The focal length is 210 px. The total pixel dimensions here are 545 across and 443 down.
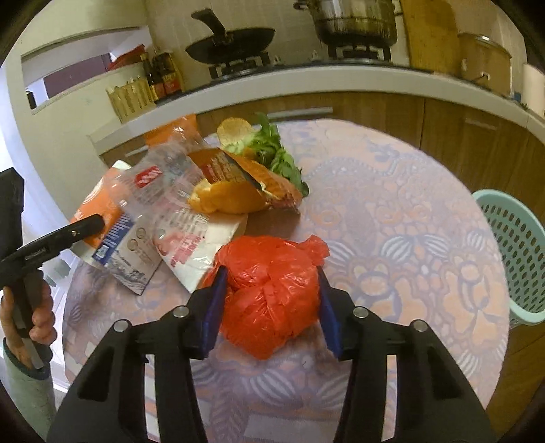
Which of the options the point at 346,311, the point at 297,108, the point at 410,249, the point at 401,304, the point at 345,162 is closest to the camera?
the point at 346,311

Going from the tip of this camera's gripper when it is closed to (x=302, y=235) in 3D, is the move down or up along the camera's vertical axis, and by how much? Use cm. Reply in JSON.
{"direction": "up", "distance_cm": 2.4}

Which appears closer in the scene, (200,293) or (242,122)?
(200,293)

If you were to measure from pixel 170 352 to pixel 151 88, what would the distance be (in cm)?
100.4

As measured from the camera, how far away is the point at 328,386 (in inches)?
3.96

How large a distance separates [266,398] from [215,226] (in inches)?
5.63

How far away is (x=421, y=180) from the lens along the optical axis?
8.08 inches

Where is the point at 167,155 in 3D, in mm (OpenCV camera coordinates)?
(-112, -71, 198)

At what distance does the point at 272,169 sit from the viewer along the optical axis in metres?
0.229

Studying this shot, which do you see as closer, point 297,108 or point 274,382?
point 274,382

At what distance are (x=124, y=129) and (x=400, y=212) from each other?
2.275 feet

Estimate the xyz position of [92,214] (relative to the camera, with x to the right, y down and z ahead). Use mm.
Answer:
(-182, -8, 155)

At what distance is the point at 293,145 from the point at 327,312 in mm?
274

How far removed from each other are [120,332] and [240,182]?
133 mm

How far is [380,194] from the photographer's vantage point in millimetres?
204

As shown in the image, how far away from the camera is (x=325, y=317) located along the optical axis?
9.0 cm

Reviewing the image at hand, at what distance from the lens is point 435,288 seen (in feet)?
0.407

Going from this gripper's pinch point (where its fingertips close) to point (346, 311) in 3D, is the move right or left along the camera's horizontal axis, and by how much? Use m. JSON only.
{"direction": "right", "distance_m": 0.030}

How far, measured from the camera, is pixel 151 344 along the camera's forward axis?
6.1cm

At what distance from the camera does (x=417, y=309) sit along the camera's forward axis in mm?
119

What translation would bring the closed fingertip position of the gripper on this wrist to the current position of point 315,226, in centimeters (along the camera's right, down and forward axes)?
(4.0, -3.2, 6.4)

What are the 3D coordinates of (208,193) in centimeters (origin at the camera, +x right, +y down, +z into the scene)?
(-5.1, -2.3, 16.3)

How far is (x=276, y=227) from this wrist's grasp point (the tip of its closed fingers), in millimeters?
80

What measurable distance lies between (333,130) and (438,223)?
237 millimetres

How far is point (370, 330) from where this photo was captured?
0.065 m

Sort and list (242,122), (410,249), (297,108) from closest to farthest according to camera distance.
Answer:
(410,249) < (242,122) < (297,108)

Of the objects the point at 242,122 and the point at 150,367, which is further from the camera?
the point at 242,122
